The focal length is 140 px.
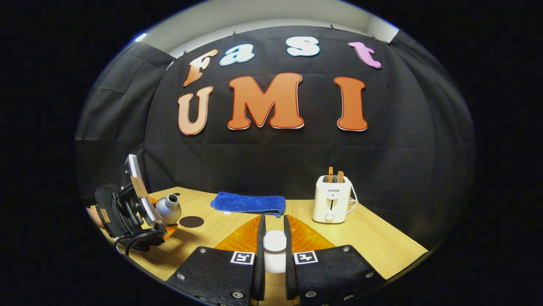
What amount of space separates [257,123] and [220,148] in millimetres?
229

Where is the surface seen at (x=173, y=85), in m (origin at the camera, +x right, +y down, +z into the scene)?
(-0.752, -0.612, 0.662)

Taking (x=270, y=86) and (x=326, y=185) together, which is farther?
(x=270, y=86)

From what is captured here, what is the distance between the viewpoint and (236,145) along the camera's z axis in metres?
0.603

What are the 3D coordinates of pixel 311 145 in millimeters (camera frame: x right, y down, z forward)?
(163, -51, 550)

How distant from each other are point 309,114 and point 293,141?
0.147 meters

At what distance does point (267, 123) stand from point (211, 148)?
316 mm

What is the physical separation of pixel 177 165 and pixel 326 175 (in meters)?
0.812

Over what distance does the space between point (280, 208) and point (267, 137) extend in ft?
1.109

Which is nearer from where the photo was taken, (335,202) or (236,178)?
(335,202)

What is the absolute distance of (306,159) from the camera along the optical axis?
0.563 m

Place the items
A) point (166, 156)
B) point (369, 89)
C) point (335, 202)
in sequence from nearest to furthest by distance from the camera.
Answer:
point (335, 202), point (369, 89), point (166, 156)

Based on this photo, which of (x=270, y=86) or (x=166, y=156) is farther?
(x=166, y=156)

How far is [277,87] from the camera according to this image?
1.777 ft

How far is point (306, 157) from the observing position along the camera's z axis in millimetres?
562

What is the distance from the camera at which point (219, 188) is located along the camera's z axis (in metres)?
0.651

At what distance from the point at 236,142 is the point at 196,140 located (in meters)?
0.246

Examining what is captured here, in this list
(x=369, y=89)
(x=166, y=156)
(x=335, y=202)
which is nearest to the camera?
(x=335, y=202)

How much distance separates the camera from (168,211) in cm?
18.9

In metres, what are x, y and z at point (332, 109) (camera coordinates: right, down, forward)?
(0.257, -0.227, 0.506)

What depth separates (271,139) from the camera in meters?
0.574

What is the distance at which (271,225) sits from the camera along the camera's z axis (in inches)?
15.63

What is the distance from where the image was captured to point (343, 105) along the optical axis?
489 millimetres
